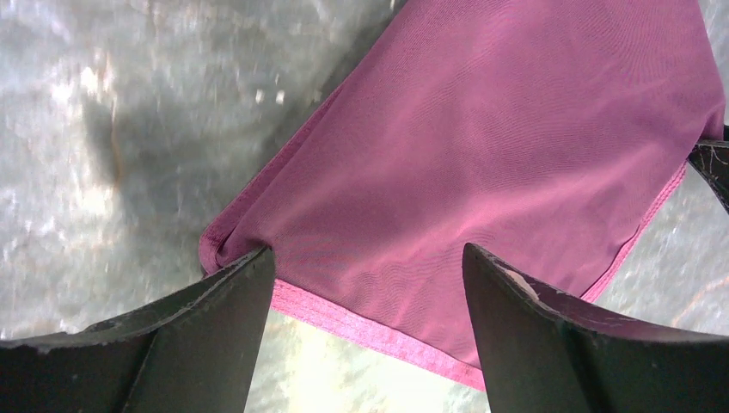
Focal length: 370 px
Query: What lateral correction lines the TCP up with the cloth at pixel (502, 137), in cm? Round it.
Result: 7 cm right
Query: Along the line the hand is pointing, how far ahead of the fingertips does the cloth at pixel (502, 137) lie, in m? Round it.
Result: 0.06 m
